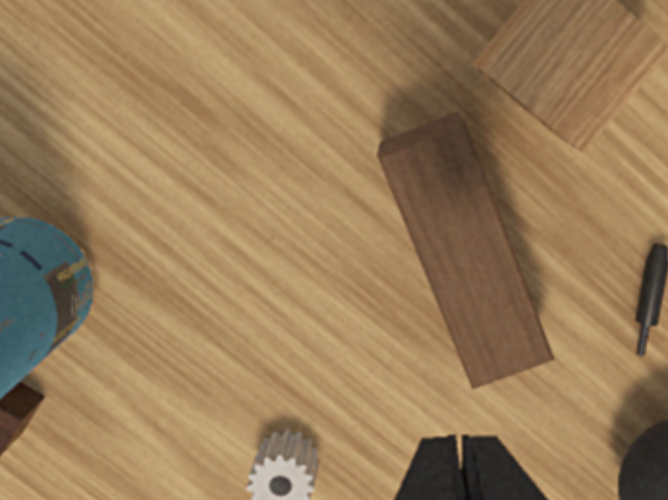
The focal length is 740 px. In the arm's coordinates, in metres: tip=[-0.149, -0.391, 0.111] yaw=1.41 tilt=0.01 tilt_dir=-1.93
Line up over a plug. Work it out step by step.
Plug: pixel (651, 292)
Going straight down, the gripper lands at: (435, 278)
Gap right in the image ≈ 0.082 m
Gap up in the image ≈ -0.005 m
Image right, in the arm's axes = (cos(yaw), sin(yaw)) = (cos(1.41), sin(1.41)) = (0.160, 0.987)
Image up, in the arm's axes = (-sin(yaw), cos(yaw)) = (-0.987, 0.160)
Move = gap right × image right + gap up × image up = 0.082 × (0.160, 0.987) + (-0.005) × (-0.987, 0.160) = (0.018, 0.080) m
Goal = tip + move = (-0.149, -0.391) + (0.018, 0.080) = (-0.131, -0.311) m
Length of the move = √(0.018² + 0.080²) = 0.082 m
Already lined up (within 0.02 m)? 0.082 ≥ 0.02, so no
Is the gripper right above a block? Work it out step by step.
Block: pixel (464, 250)
Going straight down, the gripper lands at: (435, 278)
Gap right in the image ≈ 0.009 m
Gap up in the image ≈ 0.022 m
Image right, in the arm's axes = (cos(yaw), sin(yaw)) = (cos(1.41), sin(1.41)) = (0.160, 0.987)
Image up, in the arm's axes = (-sin(yaw), cos(yaw)) = (-0.987, 0.160)
Move = gap right × image right + gap up × image up = 0.009 × (0.160, 0.987) + 0.022 × (-0.987, 0.160) = (-0.020, 0.012) m
Goal = tip + move = (-0.149, -0.391) + (-0.020, 0.012) = (-0.169, -0.379) m
Length of the move = √((-0.020)² + 0.012²) = 0.023 m
Lined up (within 0.02 m)? 0.023 ≥ 0.02, so no
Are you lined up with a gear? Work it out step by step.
Gear: pixel (288, 462)
Going straight down, the gripper lands at: (435, 278)
Gap right in the image ≈ -0.060 m
Gap up in the image ≈ -0.065 m
Image right, in the arm's axes = (cos(yaw), sin(yaw)) = (cos(1.41), sin(1.41)) = (0.160, 0.987)
Image up, in the arm's axes = (-sin(yaw), cos(yaw)) = (-0.987, 0.160)
Move = gap right × image right + gap up × image up = -0.060 × (0.160, 0.987) + (-0.065) × (-0.987, 0.160) = (0.055, -0.070) m
Goal = tip + move = (-0.149, -0.391) + (0.055, -0.070) = (-0.094, -0.461) m
Length of the move = √(0.055² + (-0.070)²) = 0.089 m
Lined up (within 0.02 m)? 0.089 ≥ 0.02, so no
